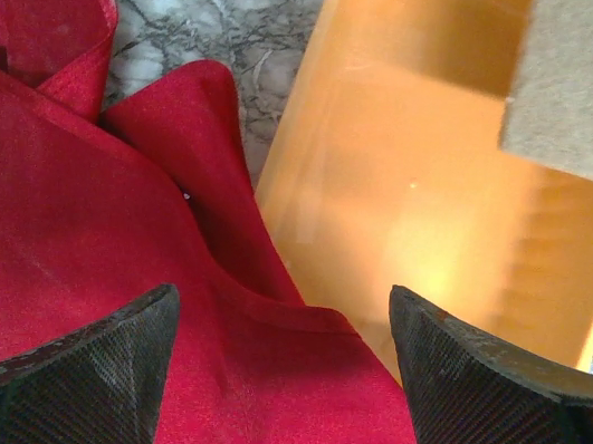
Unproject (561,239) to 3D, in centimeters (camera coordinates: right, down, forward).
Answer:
(13.6, 0.9, 22.6)

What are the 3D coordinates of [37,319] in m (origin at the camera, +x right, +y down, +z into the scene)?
(-0.121, 0.045, 0.197)

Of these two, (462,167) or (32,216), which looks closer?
(32,216)

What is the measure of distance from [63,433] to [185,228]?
0.115m

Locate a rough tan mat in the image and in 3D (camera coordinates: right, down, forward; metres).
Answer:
[589, 73], at (0.118, -0.060, 0.181)

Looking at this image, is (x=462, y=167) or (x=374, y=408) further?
(x=462, y=167)

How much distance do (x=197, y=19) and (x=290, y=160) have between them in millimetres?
90

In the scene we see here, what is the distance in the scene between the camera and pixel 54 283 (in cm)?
19.6

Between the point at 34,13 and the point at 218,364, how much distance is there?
191 mm

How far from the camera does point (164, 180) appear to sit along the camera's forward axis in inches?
7.50

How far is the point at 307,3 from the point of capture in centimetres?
24.4

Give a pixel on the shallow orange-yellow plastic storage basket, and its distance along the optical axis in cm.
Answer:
(432, 218), 24.9 cm

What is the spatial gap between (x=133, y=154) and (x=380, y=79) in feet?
0.449

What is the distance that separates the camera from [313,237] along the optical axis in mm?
240

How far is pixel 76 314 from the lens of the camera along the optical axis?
0.196 meters

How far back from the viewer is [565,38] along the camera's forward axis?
18.0cm

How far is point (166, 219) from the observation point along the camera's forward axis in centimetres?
18.8

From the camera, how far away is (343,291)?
243 mm

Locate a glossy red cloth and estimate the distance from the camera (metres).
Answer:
(64, 251), 0.196 metres

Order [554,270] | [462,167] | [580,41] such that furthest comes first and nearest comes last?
[462,167]
[554,270]
[580,41]
